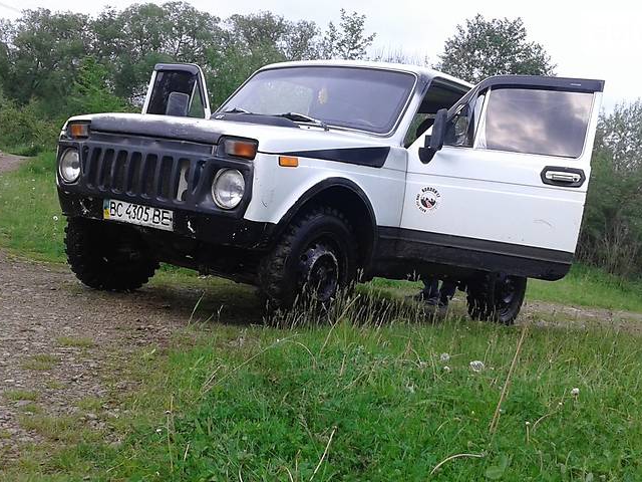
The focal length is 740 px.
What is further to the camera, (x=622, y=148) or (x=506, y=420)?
(x=622, y=148)

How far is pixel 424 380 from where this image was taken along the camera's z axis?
11.0ft

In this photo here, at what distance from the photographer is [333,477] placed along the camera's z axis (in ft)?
8.27

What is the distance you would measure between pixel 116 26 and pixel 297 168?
5624 cm

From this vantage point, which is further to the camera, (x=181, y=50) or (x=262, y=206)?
(x=181, y=50)

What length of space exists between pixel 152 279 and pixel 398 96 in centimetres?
271

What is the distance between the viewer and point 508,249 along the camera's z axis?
514 cm

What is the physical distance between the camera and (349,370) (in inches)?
132

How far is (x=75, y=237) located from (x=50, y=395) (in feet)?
7.48

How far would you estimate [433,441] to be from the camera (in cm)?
275

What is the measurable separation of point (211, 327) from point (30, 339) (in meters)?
1.09

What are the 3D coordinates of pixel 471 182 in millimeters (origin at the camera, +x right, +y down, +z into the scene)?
(1058, -411, 5158)

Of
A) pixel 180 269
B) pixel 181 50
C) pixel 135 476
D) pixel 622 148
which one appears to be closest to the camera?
pixel 135 476

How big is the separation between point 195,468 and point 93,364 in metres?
1.28

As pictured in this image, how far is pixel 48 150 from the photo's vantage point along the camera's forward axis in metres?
26.2

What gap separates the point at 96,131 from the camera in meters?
4.72

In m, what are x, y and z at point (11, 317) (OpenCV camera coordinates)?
(-1.76, 0.44, 4.27)

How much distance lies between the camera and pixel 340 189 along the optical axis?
4756mm

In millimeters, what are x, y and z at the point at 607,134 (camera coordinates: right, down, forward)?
(10511, -3922, 26894)

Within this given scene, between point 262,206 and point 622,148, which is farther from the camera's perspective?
point 622,148

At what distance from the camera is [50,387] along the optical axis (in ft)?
10.4

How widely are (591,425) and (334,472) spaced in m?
1.14

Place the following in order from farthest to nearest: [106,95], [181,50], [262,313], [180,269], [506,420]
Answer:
[181,50] > [106,95] > [180,269] > [262,313] > [506,420]
